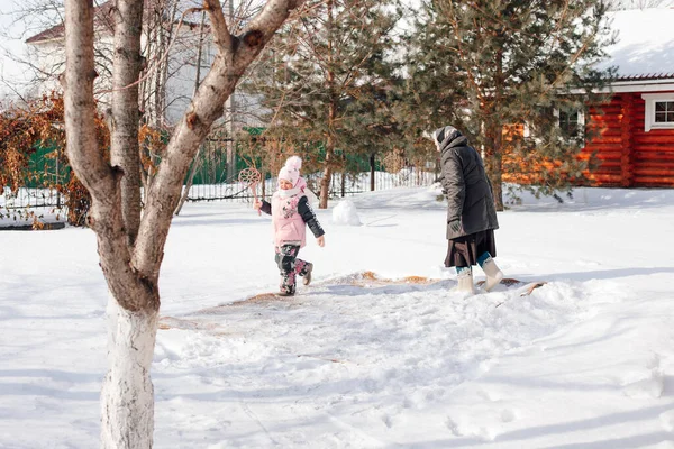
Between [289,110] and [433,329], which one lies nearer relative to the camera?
[433,329]

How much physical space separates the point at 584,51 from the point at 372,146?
196 inches

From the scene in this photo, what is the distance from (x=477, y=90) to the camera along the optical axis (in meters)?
15.3

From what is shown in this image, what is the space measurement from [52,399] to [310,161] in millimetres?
13031

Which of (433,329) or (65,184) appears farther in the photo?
(65,184)

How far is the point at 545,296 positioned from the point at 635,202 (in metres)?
11.7

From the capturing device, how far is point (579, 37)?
15.0 metres

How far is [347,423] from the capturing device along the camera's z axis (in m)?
4.16

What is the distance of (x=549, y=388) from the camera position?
4.49 meters

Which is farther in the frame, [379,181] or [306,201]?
[379,181]

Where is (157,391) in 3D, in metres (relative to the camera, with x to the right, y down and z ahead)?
(-1.15, 1.07, 4.72)

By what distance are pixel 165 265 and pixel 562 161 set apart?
9.23 meters

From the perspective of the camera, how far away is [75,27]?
8.89 ft

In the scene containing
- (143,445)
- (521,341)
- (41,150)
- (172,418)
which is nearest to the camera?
(143,445)

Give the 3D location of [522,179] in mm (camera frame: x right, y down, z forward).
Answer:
(4056, -993, 16094)

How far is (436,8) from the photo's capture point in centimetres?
1509

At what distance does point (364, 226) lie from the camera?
44.9 feet

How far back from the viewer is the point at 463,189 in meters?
7.09

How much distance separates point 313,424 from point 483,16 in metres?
12.0

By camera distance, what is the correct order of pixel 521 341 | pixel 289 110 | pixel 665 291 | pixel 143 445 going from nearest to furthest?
pixel 143 445 < pixel 521 341 < pixel 665 291 < pixel 289 110

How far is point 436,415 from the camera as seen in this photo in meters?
4.21

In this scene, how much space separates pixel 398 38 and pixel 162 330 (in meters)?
12.0

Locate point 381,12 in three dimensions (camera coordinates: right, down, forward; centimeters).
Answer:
(96, -459, 1599)
